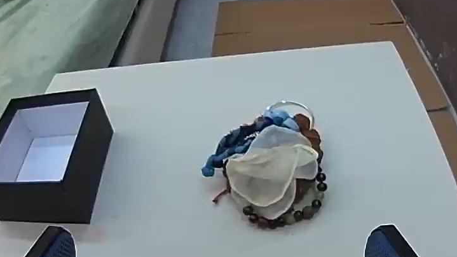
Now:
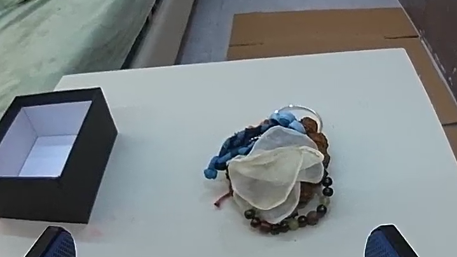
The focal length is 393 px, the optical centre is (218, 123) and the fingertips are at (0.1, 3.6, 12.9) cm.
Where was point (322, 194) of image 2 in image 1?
[317, 189]
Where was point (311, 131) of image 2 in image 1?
[304, 128]
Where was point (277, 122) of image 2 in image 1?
[271, 120]
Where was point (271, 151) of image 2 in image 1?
[267, 150]
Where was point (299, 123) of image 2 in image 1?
[292, 120]
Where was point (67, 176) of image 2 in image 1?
[68, 179]
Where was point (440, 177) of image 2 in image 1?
[430, 168]
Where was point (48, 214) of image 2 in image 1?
[50, 216]
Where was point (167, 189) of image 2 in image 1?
[164, 187]
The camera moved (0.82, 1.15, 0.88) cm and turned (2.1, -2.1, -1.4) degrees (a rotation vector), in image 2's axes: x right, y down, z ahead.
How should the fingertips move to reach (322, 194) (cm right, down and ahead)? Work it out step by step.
Match in image 1: (317, 189)
Lens distortion: small
Corrected for the turn = (317, 189) rotated by (-2.1, 2.1, 1.4) degrees = (331, 207)
Shift in y = 207 - 194 = 13 px
Pixels from centre = 207 - 123 = 84 px
Depth = (focal length * move down - pixels from centre * move ahead) / shift = (393 * 1.15 - 84 * 0.88) / 13 = (451.95 - 73.92) / 13 = 378.03 / 13 = 29.1 cm
Right of the camera ≈ 8.0 cm
Down from the camera ≈ 5.4 cm
Offset = (right, down, depth) - fingertips = (8.0, 5.4, 29.1) - (0.1, 3.6, 12.9) = (7.9, 1.8, 16.2) cm
Between the fingers? no
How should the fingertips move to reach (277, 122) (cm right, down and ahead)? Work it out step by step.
Match in image 1: (271, 120)
Lens distortion: small
Corrected for the turn = (271, 120) rotated by (-2.1, 2.1, 1.4) degrees = (286, 136)
Shift in y = 136 - 122 = 14 px
Pixels from centre = 136 - 123 = 13 px
Depth = (focal length * move down - pixels from centre * move ahead) / shift = (393 * 1.15 - 13 * 0.88) / 14 = (451.95 - 11.44) / 14 = 440.51 / 14 = 31.5 cm
Right of the camera = (x - centre x) * depth / focal length = (277 - 218) * 31.5 / 393 = 4.7 cm
Down from the camera = (y - centre y) * depth / focal length = (122 - 123) * 31.5 / 393 = -0.1 cm
Offset = (right, down, depth) - fingertips = (4.7, -0.1, 31.5) - (0.1, 3.6, 12.9) = (4.6, -3.7, 18.6) cm
Between the fingers? no
